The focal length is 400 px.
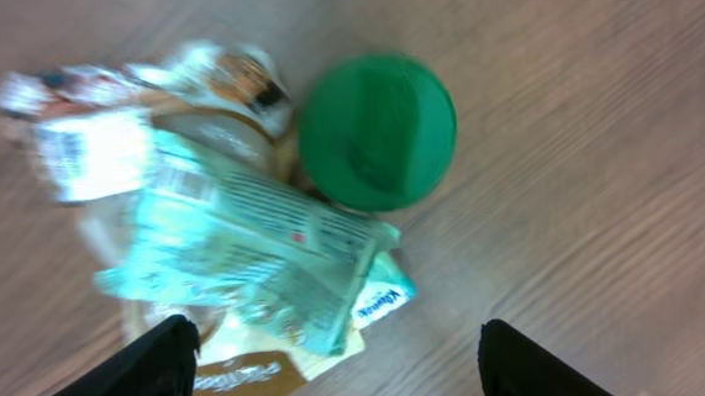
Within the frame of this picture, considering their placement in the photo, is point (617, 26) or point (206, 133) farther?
point (617, 26)

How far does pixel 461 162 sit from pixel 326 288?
5.16 inches

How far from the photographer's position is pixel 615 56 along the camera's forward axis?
0.26 meters

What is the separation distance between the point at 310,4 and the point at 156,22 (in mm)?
85

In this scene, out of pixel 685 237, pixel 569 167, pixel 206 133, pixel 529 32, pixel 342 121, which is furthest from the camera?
pixel 685 237

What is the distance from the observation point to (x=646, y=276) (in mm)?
309

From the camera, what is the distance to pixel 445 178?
263 millimetres

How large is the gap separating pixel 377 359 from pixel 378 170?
178 mm

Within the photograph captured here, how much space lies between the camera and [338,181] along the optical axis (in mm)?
168

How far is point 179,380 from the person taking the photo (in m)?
0.08

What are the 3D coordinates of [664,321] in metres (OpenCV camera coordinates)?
(0.250, 0.099, 0.323)

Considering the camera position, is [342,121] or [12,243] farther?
[12,243]

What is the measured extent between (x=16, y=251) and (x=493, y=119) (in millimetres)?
303

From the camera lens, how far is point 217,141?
19.8 centimetres

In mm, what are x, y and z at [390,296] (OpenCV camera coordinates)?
(24, 61, 251)

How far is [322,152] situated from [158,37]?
12.9 cm

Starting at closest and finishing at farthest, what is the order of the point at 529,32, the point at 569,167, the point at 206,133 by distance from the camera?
the point at 206,133 → the point at 529,32 → the point at 569,167

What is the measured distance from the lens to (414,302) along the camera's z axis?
0.932ft

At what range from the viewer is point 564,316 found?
0.31 m

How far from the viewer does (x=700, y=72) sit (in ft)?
0.89

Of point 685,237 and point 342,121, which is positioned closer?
point 342,121

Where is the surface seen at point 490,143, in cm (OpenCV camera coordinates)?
(9.0, -3.6, 26.2)

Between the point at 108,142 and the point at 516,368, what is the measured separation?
0.654 ft
